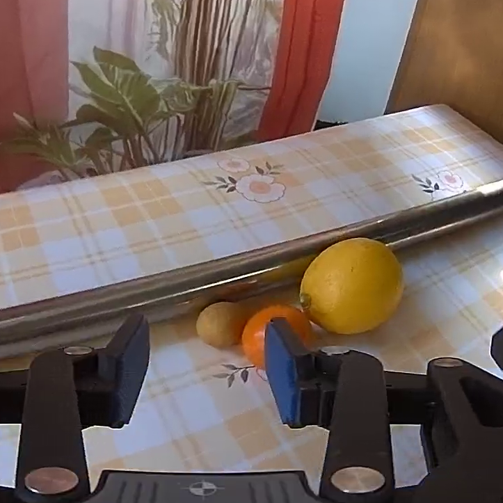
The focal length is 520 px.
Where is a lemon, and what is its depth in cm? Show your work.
Position in the image: (350, 291)
Endpoints: (316, 323), (389, 250)
Apparent size = √((389 - 316)² + (323 - 250)²) = 103 px
Actual size ≈ 5.9 cm
Depth = focal length × actual size / apparent size = 520 × 5.9 / 103 = 29.8 cm
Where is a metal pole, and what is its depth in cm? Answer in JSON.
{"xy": [72, 318], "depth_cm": 26.2}
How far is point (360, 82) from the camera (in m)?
0.955
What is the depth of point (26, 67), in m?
0.604
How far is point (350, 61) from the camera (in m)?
0.978
